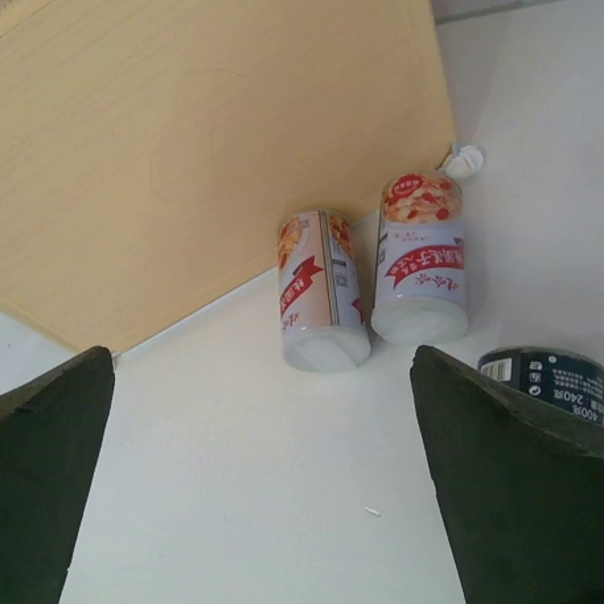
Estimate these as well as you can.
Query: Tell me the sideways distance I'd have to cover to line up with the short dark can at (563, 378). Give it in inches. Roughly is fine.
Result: 6 inches to the right
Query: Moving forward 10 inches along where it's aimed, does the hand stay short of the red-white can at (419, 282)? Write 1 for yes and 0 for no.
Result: 0
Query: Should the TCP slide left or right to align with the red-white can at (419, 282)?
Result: Right
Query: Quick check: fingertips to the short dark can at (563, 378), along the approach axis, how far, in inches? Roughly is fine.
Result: 2 inches
